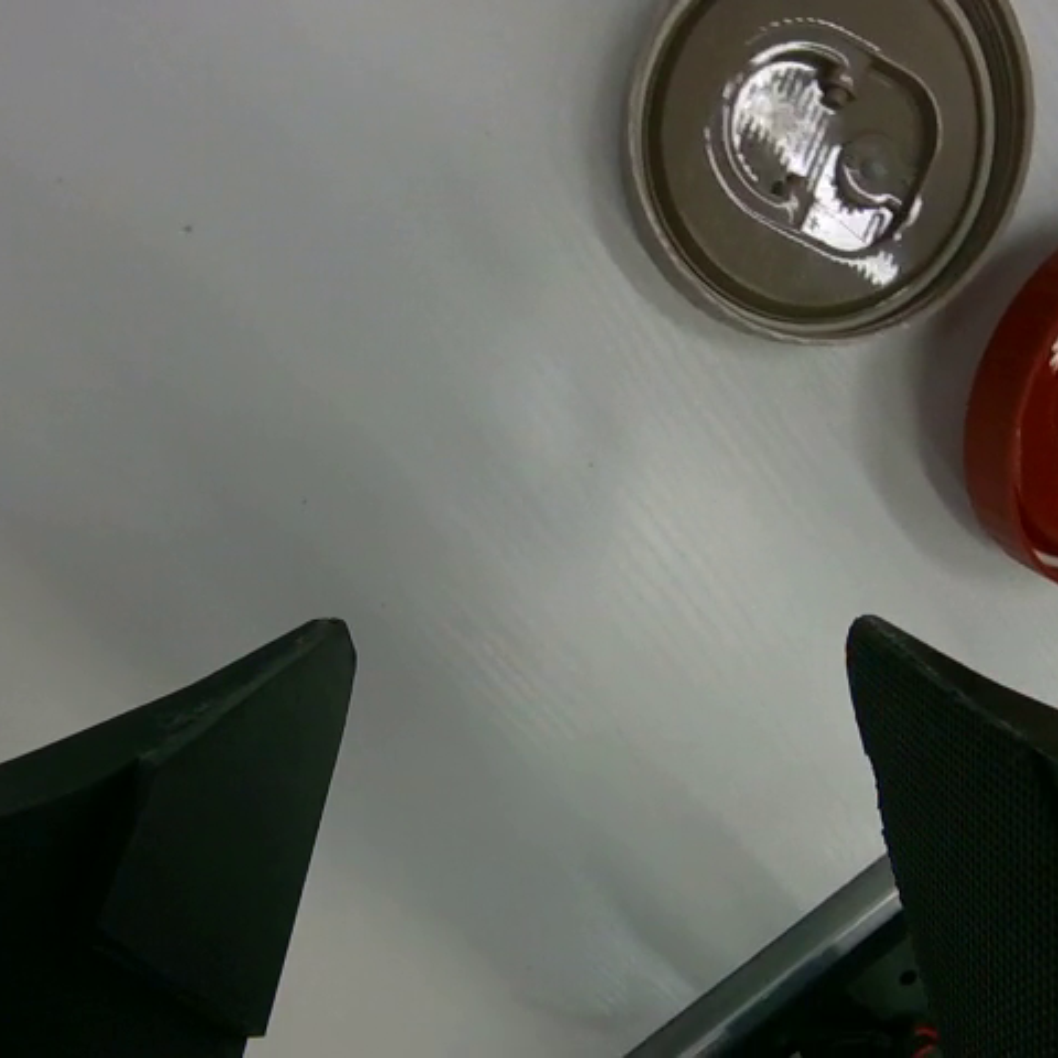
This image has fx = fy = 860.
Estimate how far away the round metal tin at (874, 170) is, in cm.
25.0
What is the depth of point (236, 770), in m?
0.104
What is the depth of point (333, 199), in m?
0.235
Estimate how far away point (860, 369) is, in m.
0.266
